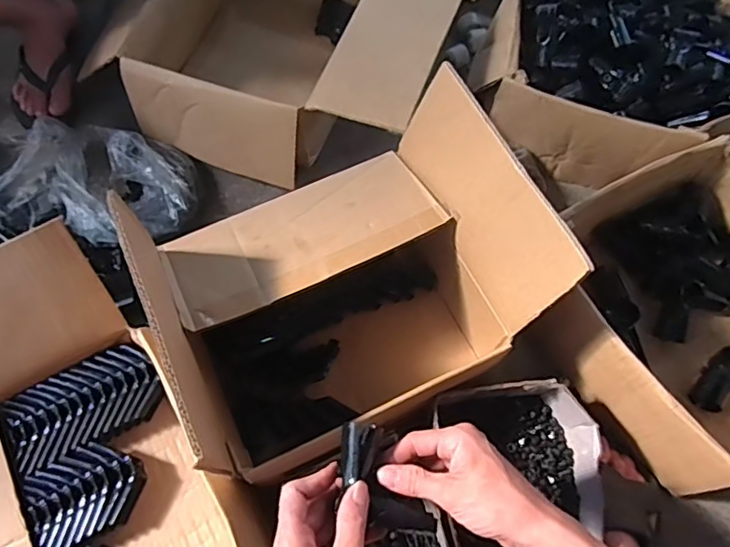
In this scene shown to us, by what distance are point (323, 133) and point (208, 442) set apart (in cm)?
50.3

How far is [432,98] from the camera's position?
0.61m

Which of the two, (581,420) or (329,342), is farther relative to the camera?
(329,342)

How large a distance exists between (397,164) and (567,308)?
0.833ft

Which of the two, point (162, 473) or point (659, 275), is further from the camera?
point (659, 275)

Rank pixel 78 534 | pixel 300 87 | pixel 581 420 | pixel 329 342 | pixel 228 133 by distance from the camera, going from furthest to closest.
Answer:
pixel 300 87
pixel 228 133
pixel 329 342
pixel 581 420
pixel 78 534

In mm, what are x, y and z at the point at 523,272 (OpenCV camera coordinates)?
(154, -1, 558)

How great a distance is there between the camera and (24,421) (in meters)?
0.59

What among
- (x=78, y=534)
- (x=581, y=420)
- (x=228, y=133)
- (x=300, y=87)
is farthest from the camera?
(x=300, y=87)

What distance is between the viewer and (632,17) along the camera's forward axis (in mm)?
793

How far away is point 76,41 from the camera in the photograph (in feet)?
3.16

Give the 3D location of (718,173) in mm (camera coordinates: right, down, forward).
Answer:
(450, -128, 740)

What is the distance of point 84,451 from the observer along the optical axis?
1.900 ft

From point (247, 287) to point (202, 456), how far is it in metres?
0.21

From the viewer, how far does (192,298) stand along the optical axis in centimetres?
58.6

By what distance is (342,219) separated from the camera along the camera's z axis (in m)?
0.63

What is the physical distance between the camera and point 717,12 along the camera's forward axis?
0.83 metres

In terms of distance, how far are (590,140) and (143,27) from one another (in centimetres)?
64.1

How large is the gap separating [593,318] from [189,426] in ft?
1.40

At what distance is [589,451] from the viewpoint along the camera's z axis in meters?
0.63

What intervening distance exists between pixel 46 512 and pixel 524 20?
846mm

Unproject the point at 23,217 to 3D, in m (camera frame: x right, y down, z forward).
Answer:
(-0.487, -0.080, 0.785)

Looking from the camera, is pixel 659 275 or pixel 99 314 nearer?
pixel 99 314
